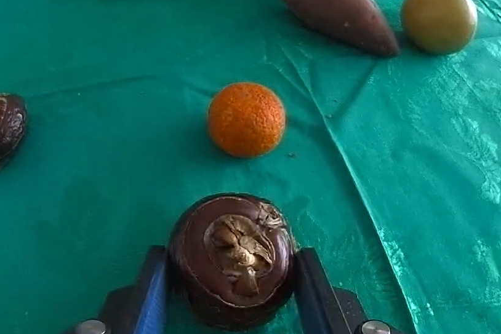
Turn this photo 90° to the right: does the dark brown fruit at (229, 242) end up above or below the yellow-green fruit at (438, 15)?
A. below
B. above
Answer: B
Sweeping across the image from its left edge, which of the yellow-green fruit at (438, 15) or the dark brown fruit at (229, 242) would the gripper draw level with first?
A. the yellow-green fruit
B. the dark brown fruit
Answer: B
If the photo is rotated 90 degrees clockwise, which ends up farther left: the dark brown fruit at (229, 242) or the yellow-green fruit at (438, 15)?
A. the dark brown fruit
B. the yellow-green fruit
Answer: A
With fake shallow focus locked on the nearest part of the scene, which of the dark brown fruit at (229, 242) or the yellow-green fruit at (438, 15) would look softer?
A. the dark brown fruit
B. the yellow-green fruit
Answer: B
